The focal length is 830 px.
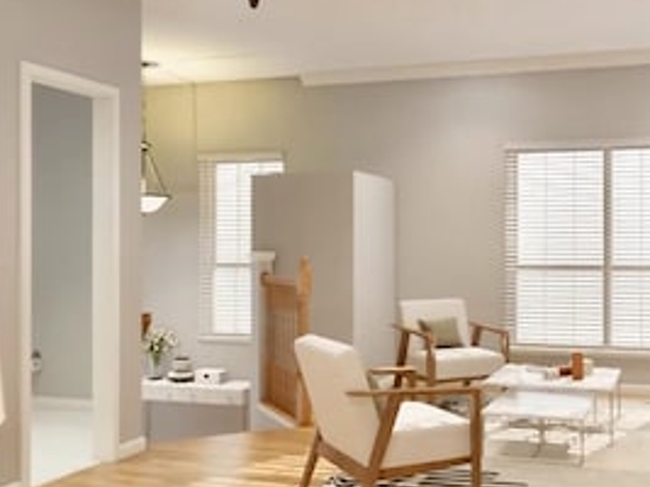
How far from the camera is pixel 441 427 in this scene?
13.0ft

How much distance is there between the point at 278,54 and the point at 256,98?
110cm

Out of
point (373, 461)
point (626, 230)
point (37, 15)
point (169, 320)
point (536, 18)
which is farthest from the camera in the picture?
point (169, 320)

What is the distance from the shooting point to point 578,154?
7067 millimetres

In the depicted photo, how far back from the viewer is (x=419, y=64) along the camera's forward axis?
7468 mm

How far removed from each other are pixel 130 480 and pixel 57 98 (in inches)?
176

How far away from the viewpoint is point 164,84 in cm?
857

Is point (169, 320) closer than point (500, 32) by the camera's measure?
No

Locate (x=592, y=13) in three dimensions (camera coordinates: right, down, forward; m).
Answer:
(1.89, -1.63, 5.69)

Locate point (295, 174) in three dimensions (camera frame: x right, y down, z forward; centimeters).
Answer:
(-22, -58, 705)

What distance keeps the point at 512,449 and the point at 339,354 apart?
72.4 inches

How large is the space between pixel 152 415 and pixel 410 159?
3.44 m

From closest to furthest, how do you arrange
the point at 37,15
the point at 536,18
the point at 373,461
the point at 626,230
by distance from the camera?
the point at 373,461 < the point at 37,15 < the point at 536,18 < the point at 626,230

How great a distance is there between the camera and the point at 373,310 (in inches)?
285

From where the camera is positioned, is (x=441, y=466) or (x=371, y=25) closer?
(x=441, y=466)

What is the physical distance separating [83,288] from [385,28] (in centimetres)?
365

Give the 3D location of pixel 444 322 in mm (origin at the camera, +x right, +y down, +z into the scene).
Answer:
(984, 645, 6721)

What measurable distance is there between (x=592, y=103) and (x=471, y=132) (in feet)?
3.63

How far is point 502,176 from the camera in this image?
7313 millimetres

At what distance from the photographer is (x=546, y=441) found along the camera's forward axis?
516 cm

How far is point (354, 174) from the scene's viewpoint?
22.7 feet

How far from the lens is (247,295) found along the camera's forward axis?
820 centimetres

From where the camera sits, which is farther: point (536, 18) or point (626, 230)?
point (626, 230)
